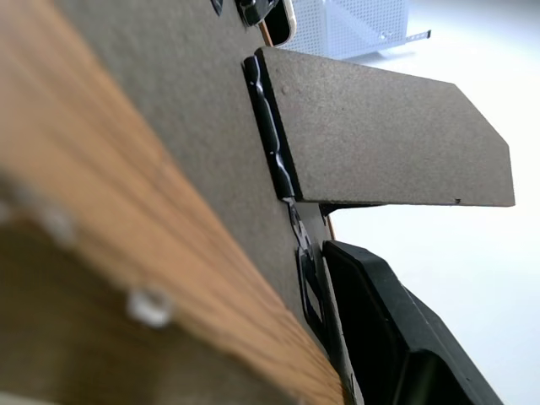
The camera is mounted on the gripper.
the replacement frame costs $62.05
For this image, is point column 57, row 46 less than 10 mm away from the camera? (Y/N)
N
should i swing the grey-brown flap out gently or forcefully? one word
gently
Which is nearer to the camera, would you say: point column 76, row 300 or point column 208, row 94?
It's point column 76, row 300.
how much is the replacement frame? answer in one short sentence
the replacement frame costs $62.05.
camera to point column 413, row 191 distance pls
I'd estimate 92 mm.
What depth would a depth sensor at the camera report for the prop leg @ column 388, row 143?
About 94 mm from the camera.
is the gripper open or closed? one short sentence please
i can't tell from this view.
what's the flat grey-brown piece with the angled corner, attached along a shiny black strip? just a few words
a picture frame's stand
